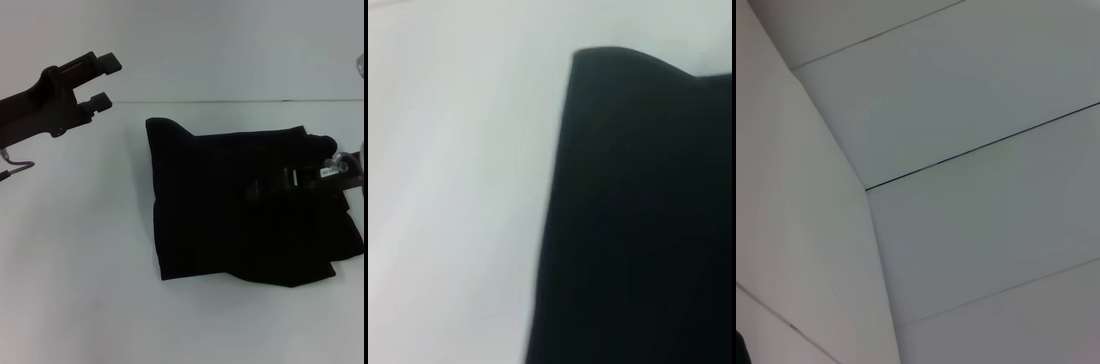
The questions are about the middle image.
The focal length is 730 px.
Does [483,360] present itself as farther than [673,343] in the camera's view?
Yes

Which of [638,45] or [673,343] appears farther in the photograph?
[638,45]

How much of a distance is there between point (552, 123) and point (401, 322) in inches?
5.28

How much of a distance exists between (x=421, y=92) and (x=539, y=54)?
104 mm

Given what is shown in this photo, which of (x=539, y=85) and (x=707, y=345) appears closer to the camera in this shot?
(x=707, y=345)

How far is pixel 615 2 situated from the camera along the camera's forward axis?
39.1 centimetres

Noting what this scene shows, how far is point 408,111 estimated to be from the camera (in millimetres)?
490

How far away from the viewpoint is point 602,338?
27.0cm

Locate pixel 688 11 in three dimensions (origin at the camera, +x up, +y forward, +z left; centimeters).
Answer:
(8.4, 35.1, -6.7)

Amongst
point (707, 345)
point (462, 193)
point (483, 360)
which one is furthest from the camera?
point (462, 193)

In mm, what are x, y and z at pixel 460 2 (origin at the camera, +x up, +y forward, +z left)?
(121, 502, 60)

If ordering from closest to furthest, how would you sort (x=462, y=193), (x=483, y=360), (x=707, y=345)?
1. (x=707, y=345)
2. (x=483, y=360)
3. (x=462, y=193)

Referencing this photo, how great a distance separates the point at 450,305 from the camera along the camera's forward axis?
0.384 metres

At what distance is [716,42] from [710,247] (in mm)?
114

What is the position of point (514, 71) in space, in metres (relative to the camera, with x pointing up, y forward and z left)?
(0.064, 0.428, 0.020)

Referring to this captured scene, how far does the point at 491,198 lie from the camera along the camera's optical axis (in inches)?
15.60

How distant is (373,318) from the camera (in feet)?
1.388

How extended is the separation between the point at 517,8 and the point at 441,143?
95 mm

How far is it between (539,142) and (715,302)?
161 mm

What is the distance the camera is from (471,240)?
0.393 m

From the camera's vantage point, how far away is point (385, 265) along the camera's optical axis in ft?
1.431

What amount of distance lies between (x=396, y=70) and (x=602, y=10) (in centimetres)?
18.4

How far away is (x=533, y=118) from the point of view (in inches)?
15.72
